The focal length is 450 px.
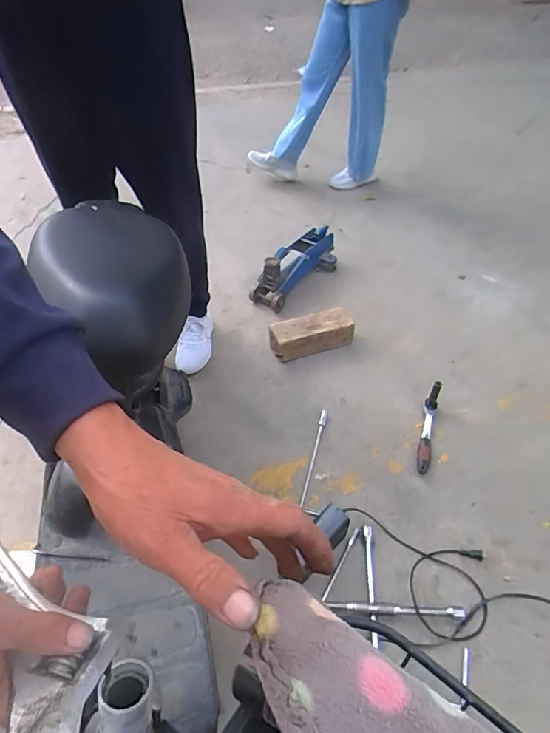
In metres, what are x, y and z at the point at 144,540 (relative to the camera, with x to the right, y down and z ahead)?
(-0.066, 0.088, 0.226)

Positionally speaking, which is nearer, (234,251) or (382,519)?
(382,519)

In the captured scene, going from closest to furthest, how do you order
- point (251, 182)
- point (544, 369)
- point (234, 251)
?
point (544, 369) → point (234, 251) → point (251, 182)

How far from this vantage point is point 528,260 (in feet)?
5.175

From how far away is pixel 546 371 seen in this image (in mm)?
1302

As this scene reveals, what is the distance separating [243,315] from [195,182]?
1.763 ft

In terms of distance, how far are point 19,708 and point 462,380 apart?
1.214 m

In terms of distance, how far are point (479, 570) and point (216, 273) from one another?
1.249 meters

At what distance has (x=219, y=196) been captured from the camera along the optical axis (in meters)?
1.987

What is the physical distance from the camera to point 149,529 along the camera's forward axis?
0.741ft

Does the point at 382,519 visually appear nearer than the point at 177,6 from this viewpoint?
No

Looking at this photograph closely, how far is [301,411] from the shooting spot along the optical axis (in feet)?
4.043

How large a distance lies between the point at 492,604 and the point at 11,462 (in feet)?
3.804

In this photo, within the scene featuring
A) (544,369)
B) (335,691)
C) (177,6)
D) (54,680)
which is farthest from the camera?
(544,369)

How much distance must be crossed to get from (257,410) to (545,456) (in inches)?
29.23

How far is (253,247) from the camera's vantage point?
176.7cm

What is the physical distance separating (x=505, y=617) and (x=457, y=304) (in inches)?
37.63

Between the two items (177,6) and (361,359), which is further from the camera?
(361,359)

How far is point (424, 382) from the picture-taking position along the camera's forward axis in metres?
1.287

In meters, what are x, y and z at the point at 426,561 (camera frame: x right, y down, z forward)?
(0.323, 0.418, 0.957)

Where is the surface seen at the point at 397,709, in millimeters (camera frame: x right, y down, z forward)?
(52, 146, 190)

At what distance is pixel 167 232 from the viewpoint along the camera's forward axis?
0.650 meters

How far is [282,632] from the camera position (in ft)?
0.719
